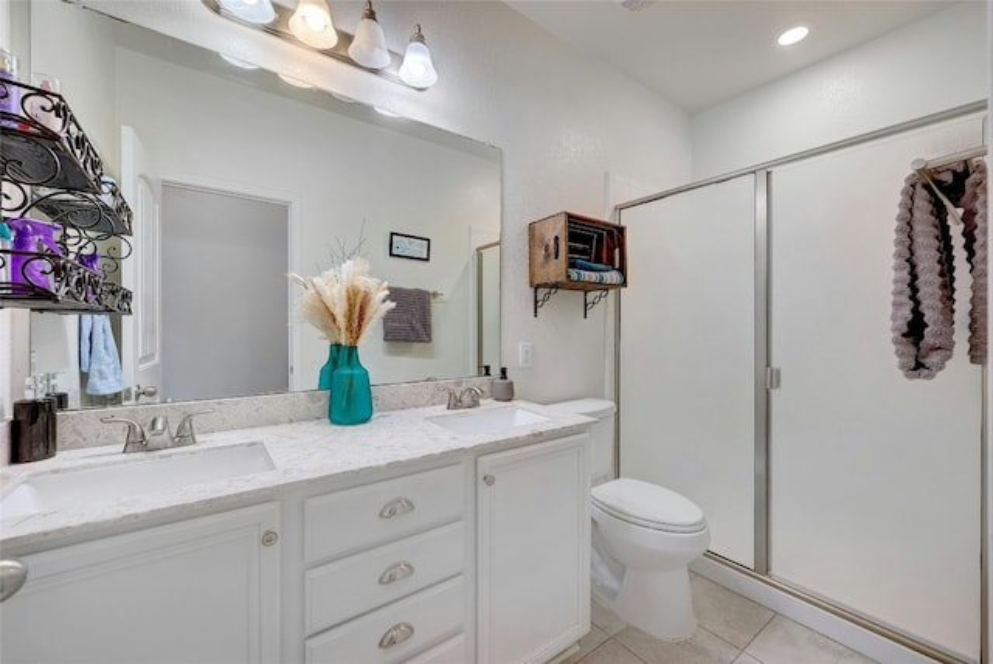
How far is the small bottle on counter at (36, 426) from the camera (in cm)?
92.8
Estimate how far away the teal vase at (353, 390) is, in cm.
131.6
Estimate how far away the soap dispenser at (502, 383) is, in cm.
176.0
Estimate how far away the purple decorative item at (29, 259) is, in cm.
79.2
